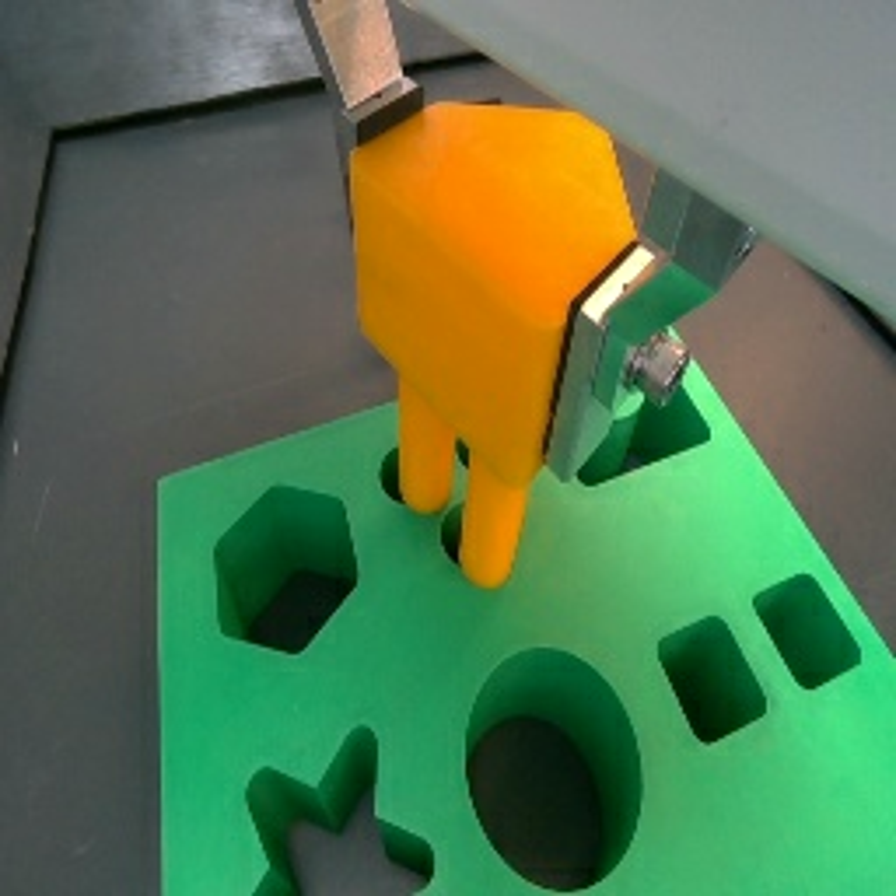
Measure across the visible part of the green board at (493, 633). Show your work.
Physical size ≈ 24.0 cm
Edges: (162, 633), (873, 633)
Size in pixels = 873 - 162 = 711 px
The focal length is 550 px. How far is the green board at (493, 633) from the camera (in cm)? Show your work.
Distance from the camera = focal length * physical size / size in pixels = 550 * 24.0 / 711 = 18.6 cm
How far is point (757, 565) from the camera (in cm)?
19.6
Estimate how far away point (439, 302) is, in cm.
13.6
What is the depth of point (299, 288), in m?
0.34
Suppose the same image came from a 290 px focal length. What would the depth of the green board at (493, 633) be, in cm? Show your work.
Distance from the camera = focal length * physical size / size in pixels = 290 * 24.0 / 711 = 9.8 cm
